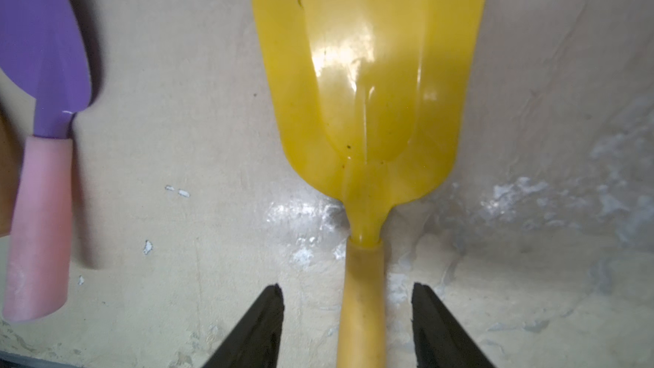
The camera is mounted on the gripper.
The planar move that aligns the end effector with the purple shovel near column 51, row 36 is 160mm to the left and 83mm up.
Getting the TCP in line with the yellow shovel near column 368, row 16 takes 7mm to the right and 90mm up.
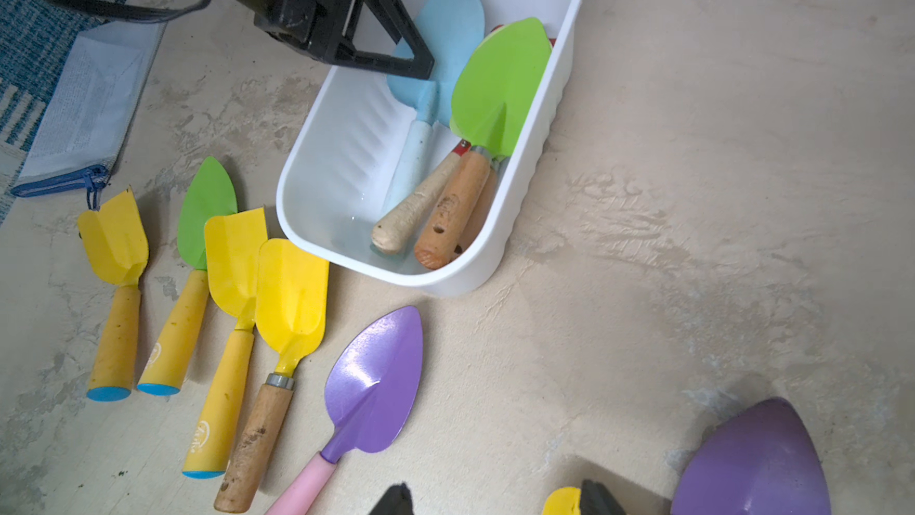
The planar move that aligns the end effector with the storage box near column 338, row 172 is 122mm to the left and 54mm up.
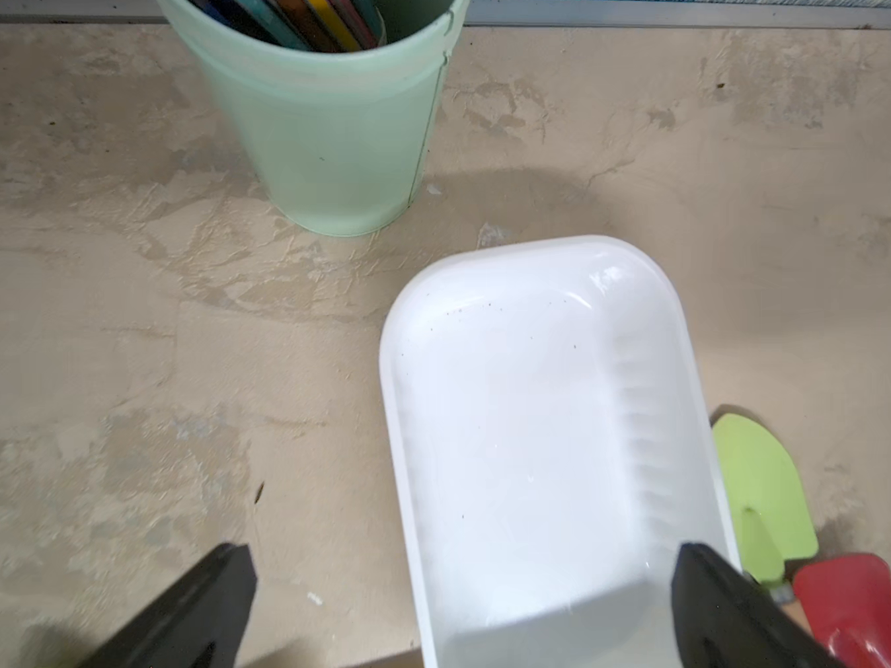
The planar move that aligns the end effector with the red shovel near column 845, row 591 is 251mm to the right and 196mm down.
